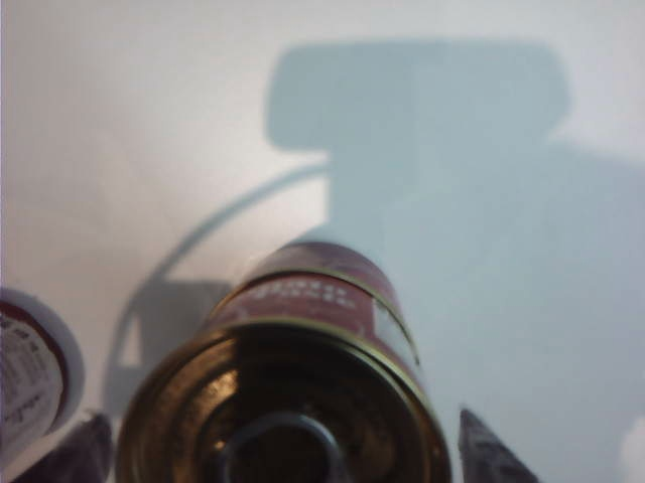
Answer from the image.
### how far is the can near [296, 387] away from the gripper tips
Roughly 26 millimetres

